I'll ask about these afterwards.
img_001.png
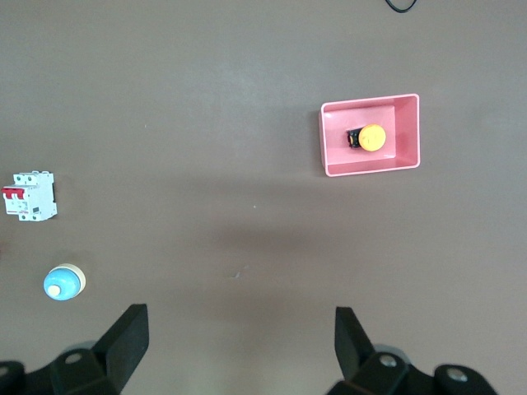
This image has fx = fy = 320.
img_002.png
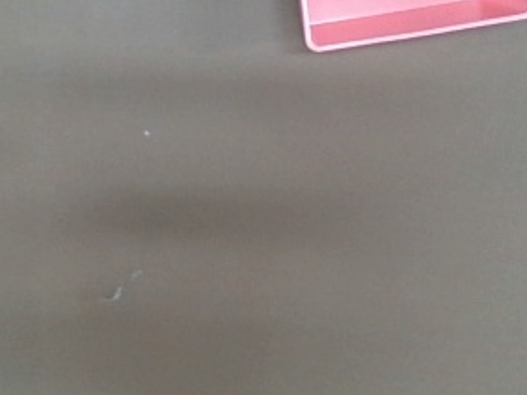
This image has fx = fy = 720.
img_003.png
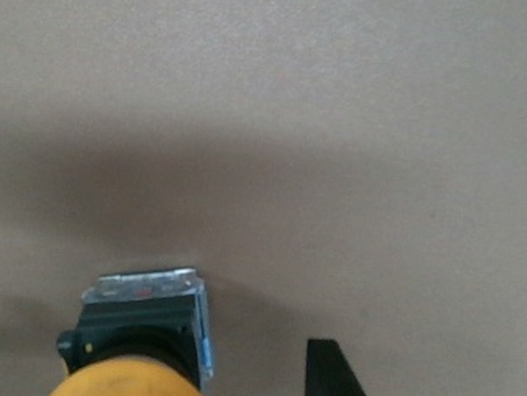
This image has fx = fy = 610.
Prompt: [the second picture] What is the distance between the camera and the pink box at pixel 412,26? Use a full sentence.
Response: The photo places the pink box at pixel 412,26 at a depth of 0.486 m.

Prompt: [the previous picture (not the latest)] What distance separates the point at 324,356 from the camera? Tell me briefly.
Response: The scene depth at the point at 324,356 is 0.608 m.

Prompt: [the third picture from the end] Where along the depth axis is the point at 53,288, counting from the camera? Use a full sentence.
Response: From where the picture was taken, the point at 53,288 is about 0.554 m away.

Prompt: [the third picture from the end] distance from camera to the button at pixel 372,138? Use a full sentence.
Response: The button at pixel 372,138 is at a depth of 0.464 m.

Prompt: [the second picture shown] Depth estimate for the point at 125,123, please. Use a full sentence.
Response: The point at 125,123 lies at roughly 0.531 m from the camera.

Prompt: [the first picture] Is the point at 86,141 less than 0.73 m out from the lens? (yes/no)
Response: Yes.

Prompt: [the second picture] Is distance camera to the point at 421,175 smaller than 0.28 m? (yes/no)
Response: No.

